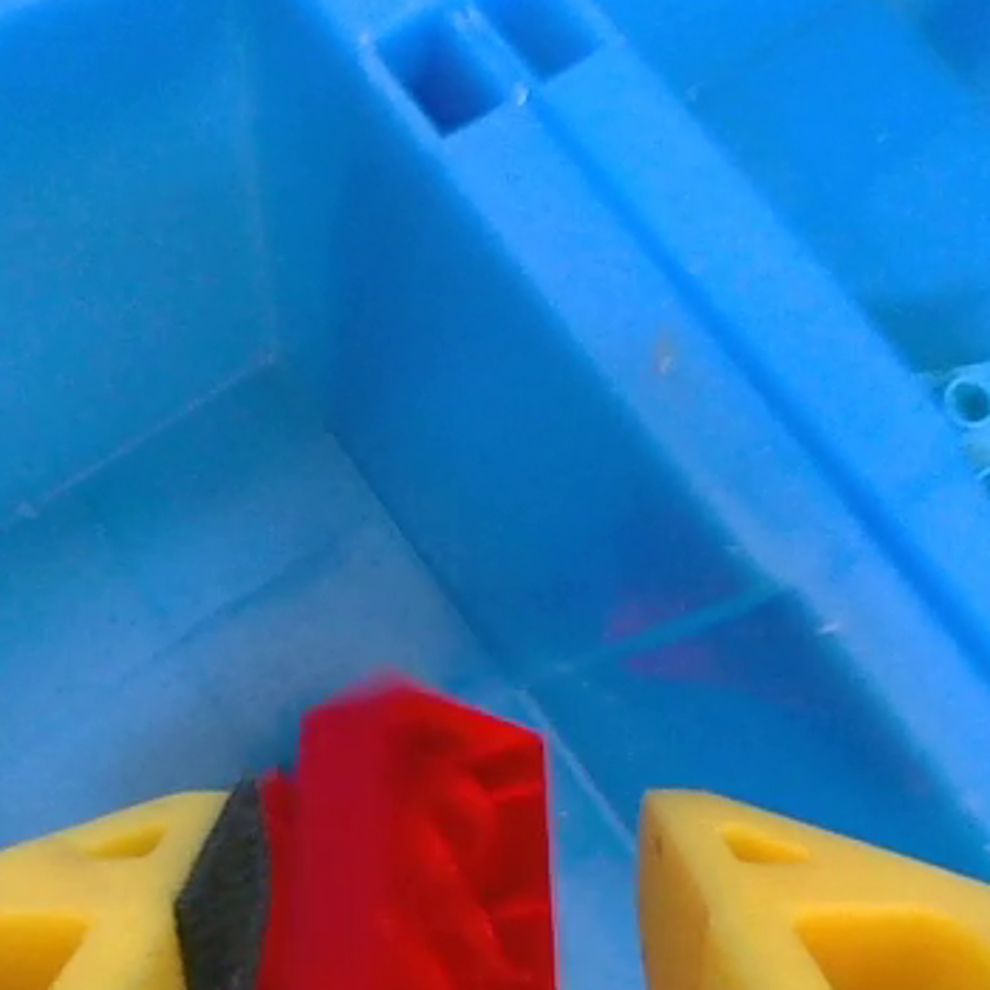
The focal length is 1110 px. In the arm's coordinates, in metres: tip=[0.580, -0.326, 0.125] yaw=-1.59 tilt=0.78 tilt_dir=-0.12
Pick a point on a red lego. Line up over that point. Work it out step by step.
Red lego: at (414, 886)
Going straight down, the gripper lands at: (406, 841)
Gap right in the picture ~ 0.001 m
Gap up in the picture ~ -0.005 m
Picture right, in the arm's axes = (cos(yaw), sin(yaw)) = (cos(-1.59), sin(-1.59)) = (-0.019, -1.000)
Picture up, in the arm's axes = (-sin(yaw), cos(yaw)) = (1.000, -0.019)
Move = gap right * picture right + gap up * picture up = 0.001 * (-0.019, -1.000) + (-0.005) * (1.000, -0.019) = (-0.005, -0.001) m
Goal = tip + move = (0.580, -0.326) + (-0.005, -0.001) = (0.575, -0.327) m
Distance to move = sqrt((-0.005)**2 + (-0.001)**2) = 0.005 m
Lined up before the move (within 0.02 m)? 0.005 < 0.02, so yes
